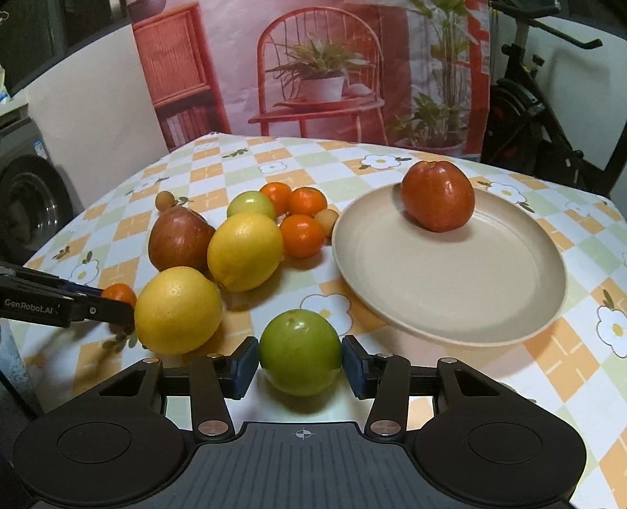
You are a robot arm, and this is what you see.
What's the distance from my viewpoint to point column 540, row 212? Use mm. 256mm
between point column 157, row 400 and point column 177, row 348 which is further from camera point column 177, row 348
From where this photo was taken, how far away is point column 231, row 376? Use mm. 96mm
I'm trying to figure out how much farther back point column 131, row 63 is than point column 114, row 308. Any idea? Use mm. 584mm
